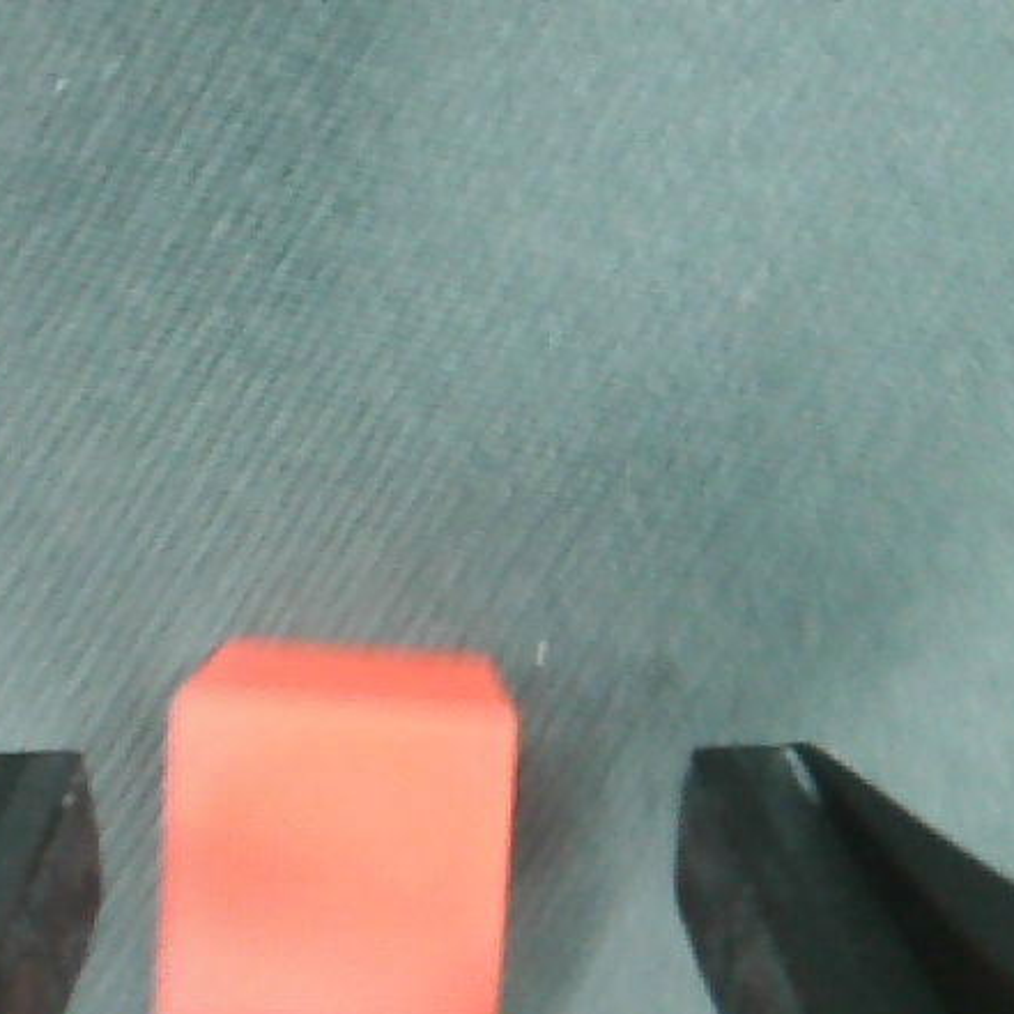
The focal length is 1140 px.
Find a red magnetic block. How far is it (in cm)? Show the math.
Position in the image: (341, 780)
Opposite edges: (163, 837), (510, 861)
Size in the image = √((510 − 163)² + (861 − 837)²) = 348 px
Real size ≈ 3.5 cm
Depth = focal length × real size ÷ size in the image = 1140 × 3.5 ÷ 348 = 11.5 cm
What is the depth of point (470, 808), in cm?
11.6
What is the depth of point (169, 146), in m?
0.15
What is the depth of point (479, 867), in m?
0.12
